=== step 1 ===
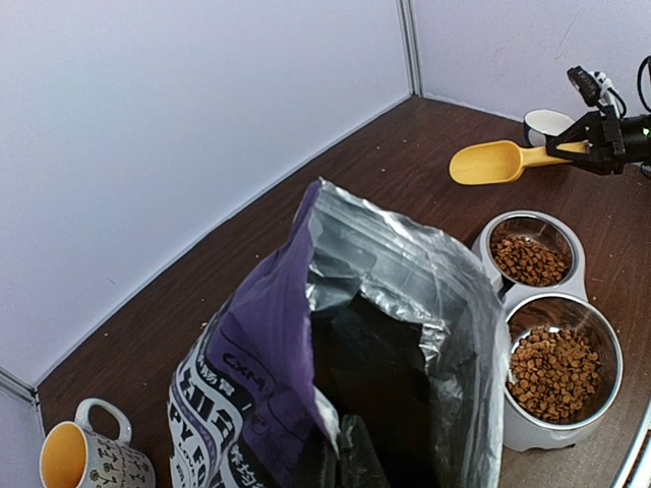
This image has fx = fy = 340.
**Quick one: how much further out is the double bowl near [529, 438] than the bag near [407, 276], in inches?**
By about 2.6 inches.

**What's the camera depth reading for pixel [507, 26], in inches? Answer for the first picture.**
22.5 inches, roughly.

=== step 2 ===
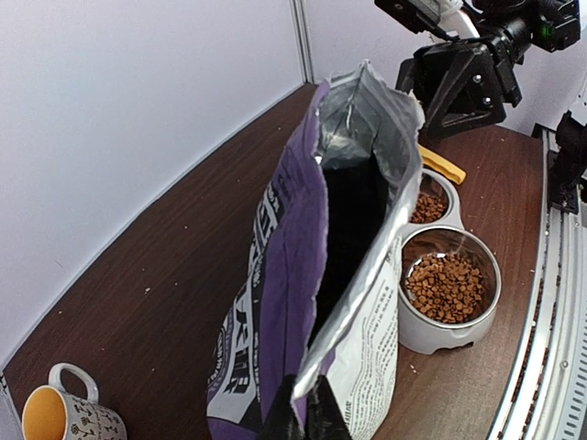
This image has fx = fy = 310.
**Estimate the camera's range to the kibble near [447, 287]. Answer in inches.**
I'd estimate 13.8 inches.

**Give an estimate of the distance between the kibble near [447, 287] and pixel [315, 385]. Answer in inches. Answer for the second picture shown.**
The distance is about 12.7 inches.

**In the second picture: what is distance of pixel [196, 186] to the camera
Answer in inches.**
I'd estimate 24.6 inches.

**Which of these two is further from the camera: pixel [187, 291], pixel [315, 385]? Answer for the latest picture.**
Pixel [187, 291] is the farther one.

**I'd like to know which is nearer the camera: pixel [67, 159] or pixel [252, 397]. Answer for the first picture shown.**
The nearer one is pixel [252, 397].

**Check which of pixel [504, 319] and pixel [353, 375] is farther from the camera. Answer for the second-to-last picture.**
Pixel [353, 375] is the more distant one.

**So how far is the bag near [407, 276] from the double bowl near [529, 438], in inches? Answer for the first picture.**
That's roughly 8.6 inches.

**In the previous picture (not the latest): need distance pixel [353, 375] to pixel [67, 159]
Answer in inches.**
Roughly 20.7 inches.

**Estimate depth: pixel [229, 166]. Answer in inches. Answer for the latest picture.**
It's 25.7 inches away.

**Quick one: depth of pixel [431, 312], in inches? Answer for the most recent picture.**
13.5 inches or so.

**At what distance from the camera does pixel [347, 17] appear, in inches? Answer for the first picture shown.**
Pixel [347, 17] sits about 25.0 inches away.

